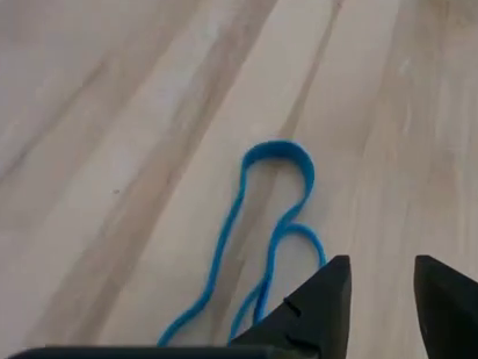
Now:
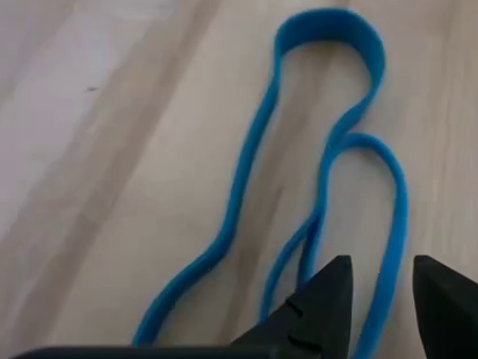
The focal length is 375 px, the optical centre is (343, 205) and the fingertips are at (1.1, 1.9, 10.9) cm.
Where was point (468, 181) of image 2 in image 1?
[368, 255]
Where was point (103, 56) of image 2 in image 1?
[123, 168]
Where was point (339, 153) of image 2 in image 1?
[284, 235]
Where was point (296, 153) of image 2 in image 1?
[254, 236]
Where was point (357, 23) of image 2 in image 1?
[297, 149]
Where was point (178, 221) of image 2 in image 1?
[174, 282]
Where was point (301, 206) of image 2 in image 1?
[257, 271]
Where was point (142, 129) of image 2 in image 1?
[150, 219]
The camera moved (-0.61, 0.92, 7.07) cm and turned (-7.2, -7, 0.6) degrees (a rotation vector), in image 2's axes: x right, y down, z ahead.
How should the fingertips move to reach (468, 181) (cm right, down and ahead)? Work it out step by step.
Match in image 1: (368, 255)
Lens distortion: small
With the camera's turn undone = (368, 255) rotated by (7.2, 7, -0.6) degrees = (415, 207)
Parallax in x = 415 - 468 = -53 px
Pixels from centre = 415 - 343 = 72 px
Depth = (focal length * move right - pixels from centre * move ahead) / parallax = (375 * (-0.61) - 72 * 7.07) / (-53) = (-228.75 - 509.04) / (-53) = -737.79 / (-53) = 13.9 cm
Right of the camera = (x - centre x) * depth / focal length = (468 - 343) * 13.9 / 375 = 4.6 cm
Down from the camera = (y - centre y) * depth / focal length = (181 - 205) * 13.9 / 375 = -0.9 cm
Offset = (right, down, depth) - fingertips = (4.6, -0.9, 13.9) - (1.1, 1.9, 10.9) = (3.5, -2.8, 3.0) cm
Between the fingers? no
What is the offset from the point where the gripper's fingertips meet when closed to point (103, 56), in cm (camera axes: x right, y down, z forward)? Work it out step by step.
Match in image 1: (123, 168)
Lens distortion: small
With the camera's turn undone = (123, 168) rotated by (7.2, 7, -0.6) degrees = (177, 125)
Parallax in x = 177 - 103 = 74 px
Pixels from centre = 177 - 343 = -166 px
Depth = (focal length * move right - pixels from centre * move ahead) / parallax = (375 * (-0.61) - (-166) * 7.07) / 74 = (-228.75 - (-1173.62)) / 74 = 944.87 / 74 = 12.8 cm
Right of the camera = (x - centre x) * depth / focal length = (103 - 343) * 12.8 / 375 = -8.2 cm
Down from the camera = (y - centre y) * depth / focal length = (56 - 205) * 12.8 / 375 = -5.1 cm
Offset = (right, down, depth) - fingertips = (-8.2, -5.1, 12.8) - (1.1, 1.9, 10.9) = (-9.3, -7.0, 1.9) cm
Between the fingers? no
